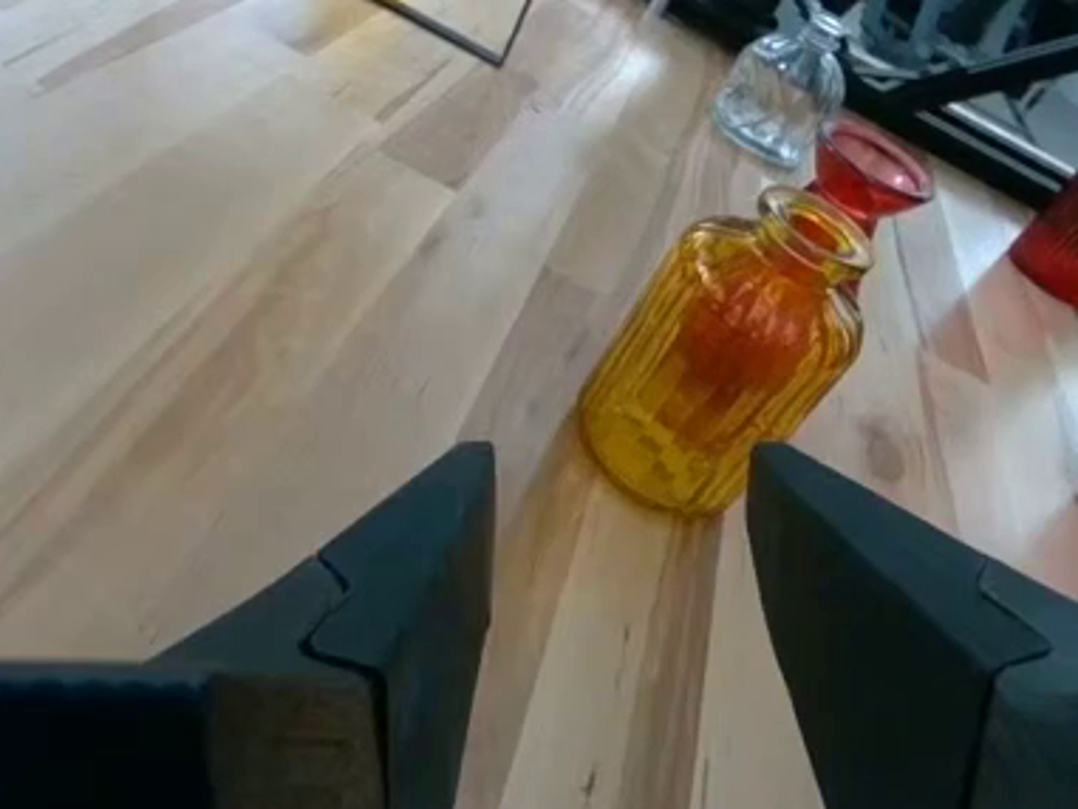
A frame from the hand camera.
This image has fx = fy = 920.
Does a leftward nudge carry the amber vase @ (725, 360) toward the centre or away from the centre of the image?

toward the centre

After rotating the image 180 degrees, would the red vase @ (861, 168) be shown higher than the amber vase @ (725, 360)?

no

